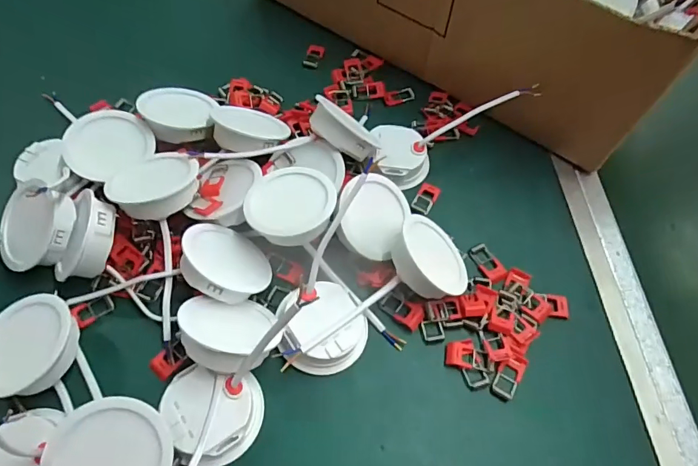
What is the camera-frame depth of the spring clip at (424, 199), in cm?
41.9
